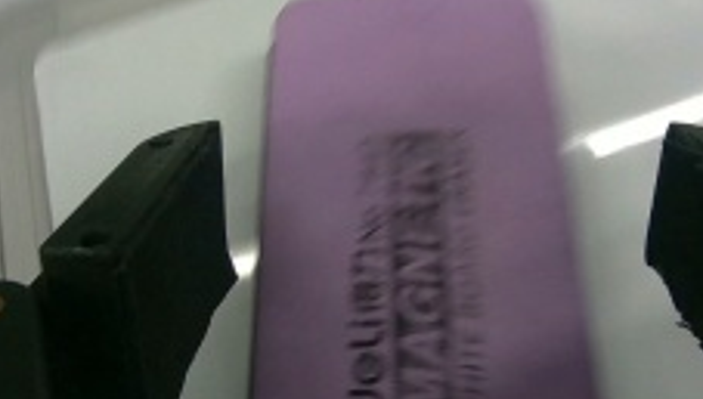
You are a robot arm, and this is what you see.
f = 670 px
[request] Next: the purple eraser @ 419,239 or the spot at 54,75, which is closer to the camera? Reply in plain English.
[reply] The purple eraser @ 419,239, it seems.
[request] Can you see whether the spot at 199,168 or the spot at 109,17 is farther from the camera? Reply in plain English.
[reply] The spot at 109,17.
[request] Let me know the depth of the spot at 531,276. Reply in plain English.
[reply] Around 105 mm.
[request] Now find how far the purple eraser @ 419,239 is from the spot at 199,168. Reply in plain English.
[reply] I'd say 38 mm.
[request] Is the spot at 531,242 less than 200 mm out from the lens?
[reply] Yep.
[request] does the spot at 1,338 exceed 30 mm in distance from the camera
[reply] Yep.
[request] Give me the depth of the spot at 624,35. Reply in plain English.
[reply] That's 146 mm.
